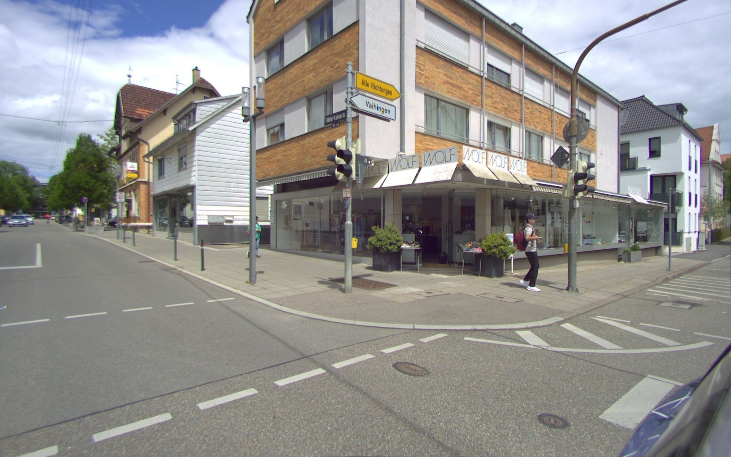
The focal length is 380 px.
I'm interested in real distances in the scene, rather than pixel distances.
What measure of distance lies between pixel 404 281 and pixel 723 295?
7.80m

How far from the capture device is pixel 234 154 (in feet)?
69.4

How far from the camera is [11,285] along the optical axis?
851 centimetres

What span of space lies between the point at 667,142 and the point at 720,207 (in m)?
27.4

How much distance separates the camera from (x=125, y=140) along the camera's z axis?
35.3 meters

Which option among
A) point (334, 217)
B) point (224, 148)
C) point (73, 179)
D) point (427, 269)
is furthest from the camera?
point (73, 179)

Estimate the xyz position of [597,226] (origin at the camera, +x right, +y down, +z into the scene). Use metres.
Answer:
(12.56, 0.10, 19.99)

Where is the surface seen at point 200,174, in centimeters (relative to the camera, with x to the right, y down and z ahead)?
(-844, -249, 1994)

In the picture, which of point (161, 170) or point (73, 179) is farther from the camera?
point (73, 179)

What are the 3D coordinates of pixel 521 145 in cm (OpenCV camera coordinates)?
(737, -347, 1735)

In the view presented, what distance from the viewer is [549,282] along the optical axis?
9.96m

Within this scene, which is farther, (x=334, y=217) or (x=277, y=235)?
(x=334, y=217)

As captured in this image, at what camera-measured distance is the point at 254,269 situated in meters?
11.2

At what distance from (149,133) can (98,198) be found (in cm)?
884

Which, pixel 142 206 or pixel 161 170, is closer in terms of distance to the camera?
pixel 161 170

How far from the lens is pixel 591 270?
13349 mm

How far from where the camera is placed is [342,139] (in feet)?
25.6

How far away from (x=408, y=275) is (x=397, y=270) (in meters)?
0.83

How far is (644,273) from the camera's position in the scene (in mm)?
12876

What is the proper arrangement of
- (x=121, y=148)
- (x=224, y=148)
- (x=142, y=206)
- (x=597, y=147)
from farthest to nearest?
(x=121, y=148), (x=142, y=206), (x=597, y=147), (x=224, y=148)

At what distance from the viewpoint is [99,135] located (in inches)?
1714

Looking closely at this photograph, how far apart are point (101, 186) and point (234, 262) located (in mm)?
31705

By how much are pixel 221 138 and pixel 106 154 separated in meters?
31.3
